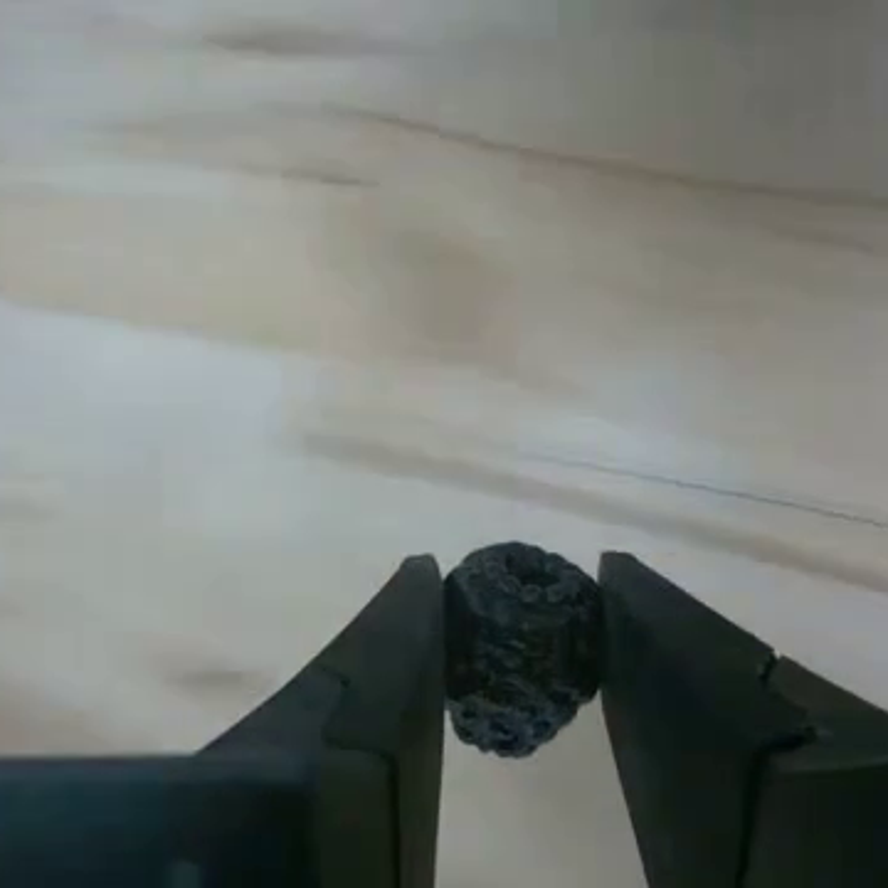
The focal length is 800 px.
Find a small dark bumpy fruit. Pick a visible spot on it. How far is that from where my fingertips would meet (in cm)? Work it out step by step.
Where the fingertips would meet: pixel (521, 585), depth: about 10.9 cm
Small dark bumpy fruit: pixel (519, 647), depth: about 9.8 cm
Forward = object depth - fingertip depth = 9.8 - 10.9 = -1.1 cm
Right of the fingertips: about -0.1 cm
Down from the fingertips: about 0.6 cm
Distance = sqrt(forward^2 + right^2 + down^2) = sqrt((-1.1)^2 + (-0.1)^2 + 0.6^2) = 1.3 cm
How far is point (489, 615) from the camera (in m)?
0.099
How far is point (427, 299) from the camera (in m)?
0.178
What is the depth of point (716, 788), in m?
0.067
